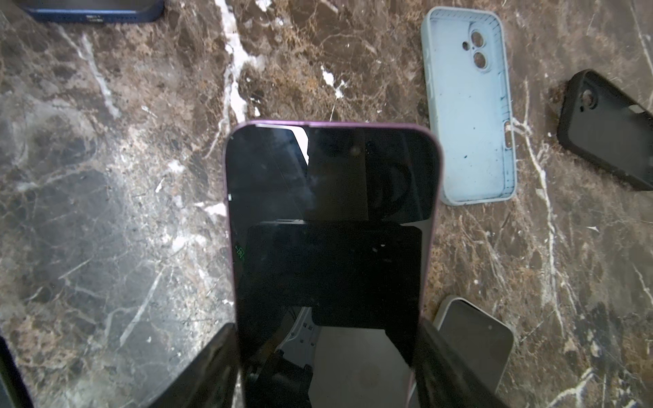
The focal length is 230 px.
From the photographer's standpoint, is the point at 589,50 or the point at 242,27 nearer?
the point at 242,27

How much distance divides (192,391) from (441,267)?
17.8 cm

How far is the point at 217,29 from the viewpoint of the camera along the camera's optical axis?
0.487 feet

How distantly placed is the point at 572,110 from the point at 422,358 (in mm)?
277

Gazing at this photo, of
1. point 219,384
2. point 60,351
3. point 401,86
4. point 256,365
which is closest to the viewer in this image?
point 219,384

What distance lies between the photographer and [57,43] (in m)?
0.13

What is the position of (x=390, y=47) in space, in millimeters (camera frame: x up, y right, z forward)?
(115, 50, 180)

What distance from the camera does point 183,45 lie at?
0.470 feet

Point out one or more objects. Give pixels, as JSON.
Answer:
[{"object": "purple-edged phone", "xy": [332, 176]}]

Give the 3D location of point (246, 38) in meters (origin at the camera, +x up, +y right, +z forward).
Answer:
(0.103, -0.053, 0.153)

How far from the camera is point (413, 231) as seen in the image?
0.250ft

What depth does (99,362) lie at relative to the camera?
0.13 m

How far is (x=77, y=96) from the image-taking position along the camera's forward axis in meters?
0.13

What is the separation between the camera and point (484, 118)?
0.646 feet

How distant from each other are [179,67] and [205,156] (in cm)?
5.4

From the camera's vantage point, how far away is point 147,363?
0.431 ft

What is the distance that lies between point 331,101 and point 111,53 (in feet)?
0.44

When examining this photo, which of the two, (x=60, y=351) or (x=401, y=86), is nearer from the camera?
(x=60, y=351)
